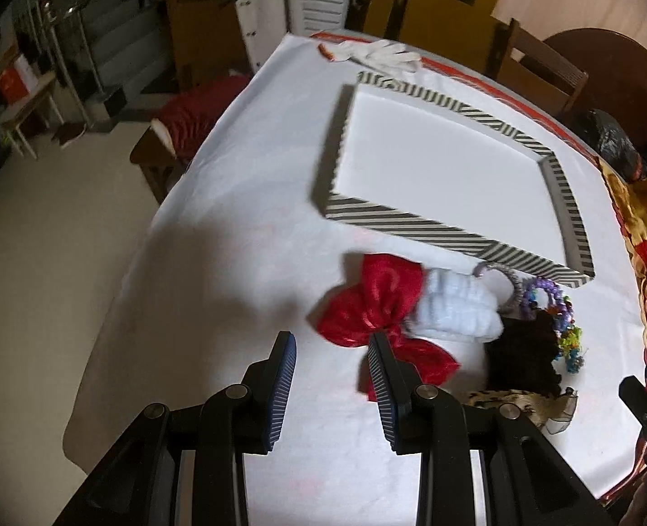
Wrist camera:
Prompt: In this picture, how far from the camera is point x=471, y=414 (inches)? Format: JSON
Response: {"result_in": 3}

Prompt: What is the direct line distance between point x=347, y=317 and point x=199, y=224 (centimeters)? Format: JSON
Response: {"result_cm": 15}

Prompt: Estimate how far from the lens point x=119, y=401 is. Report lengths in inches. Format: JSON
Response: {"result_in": 6}

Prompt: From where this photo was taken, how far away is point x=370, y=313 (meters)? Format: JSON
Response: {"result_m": 0.19}

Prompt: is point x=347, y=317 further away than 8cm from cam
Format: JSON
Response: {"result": true}

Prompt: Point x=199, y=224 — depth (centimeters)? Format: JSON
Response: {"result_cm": 23}

